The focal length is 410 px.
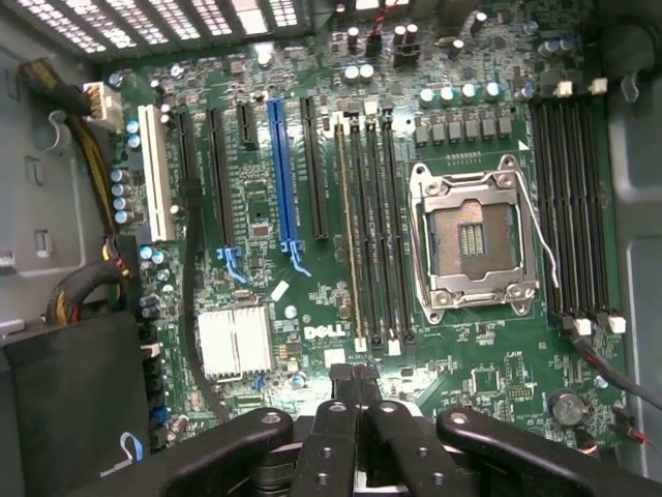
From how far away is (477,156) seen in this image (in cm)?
26.0

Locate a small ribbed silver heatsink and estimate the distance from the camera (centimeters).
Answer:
(235, 345), 26.3 centimeters

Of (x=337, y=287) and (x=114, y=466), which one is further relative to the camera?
(x=337, y=287)

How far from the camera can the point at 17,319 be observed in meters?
0.193

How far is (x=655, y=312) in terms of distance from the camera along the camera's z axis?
9.27 inches

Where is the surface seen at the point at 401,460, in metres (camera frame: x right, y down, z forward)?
(0.015, 0.042, 0.083)

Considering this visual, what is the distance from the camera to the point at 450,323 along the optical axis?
0.867ft

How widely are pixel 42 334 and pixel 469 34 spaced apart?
0.290 meters

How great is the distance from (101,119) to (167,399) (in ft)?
0.611

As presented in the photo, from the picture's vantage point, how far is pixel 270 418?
99 mm

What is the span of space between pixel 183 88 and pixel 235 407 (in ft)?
0.708

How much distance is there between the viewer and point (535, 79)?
0.844 feet

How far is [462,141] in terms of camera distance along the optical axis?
26.0 centimetres

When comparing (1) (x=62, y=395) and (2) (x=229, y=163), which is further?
(2) (x=229, y=163)

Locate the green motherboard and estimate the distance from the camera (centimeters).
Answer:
(310, 300), 26.9 centimeters

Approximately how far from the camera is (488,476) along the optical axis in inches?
3.70

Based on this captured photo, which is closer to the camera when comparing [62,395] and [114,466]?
[62,395]

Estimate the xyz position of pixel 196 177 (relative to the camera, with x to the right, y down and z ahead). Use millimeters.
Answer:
(-88, -50, 266)

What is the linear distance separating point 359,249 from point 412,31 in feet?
0.454

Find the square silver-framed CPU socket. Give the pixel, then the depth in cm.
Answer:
[472, 238], 26.0 cm
